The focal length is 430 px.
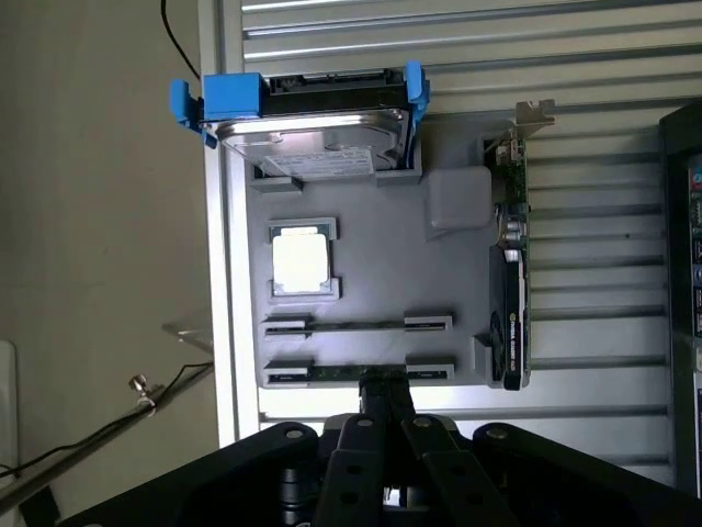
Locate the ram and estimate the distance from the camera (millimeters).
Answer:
(336, 372), 333 millimeters

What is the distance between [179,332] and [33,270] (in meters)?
0.50

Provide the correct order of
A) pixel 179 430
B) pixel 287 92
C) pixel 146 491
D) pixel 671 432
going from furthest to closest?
pixel 179 430, pixel 671 432, pixel 287 92, pixel 146 491

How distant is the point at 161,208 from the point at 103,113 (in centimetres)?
33.9

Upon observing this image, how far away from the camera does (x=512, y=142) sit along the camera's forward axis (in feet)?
0.85

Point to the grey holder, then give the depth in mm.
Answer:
[373, 286], 341 mm

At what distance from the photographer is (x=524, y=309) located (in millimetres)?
262

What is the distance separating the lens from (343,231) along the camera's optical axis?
343 millimetres

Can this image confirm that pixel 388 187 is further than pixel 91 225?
No

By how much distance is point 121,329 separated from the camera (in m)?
1.27

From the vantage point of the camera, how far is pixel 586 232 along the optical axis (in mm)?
336

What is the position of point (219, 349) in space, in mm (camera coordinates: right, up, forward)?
(-109, -68, 362)

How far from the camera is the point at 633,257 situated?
1.092 feet

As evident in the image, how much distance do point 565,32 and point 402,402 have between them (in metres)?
0.34

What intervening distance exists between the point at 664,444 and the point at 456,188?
29.1 cm

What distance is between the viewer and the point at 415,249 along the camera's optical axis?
1.108 feet

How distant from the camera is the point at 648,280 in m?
0.33

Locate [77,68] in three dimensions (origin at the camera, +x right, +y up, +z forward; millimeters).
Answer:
(-817, 598, 1277)

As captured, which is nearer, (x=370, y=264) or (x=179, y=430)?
(x=370, y=264)
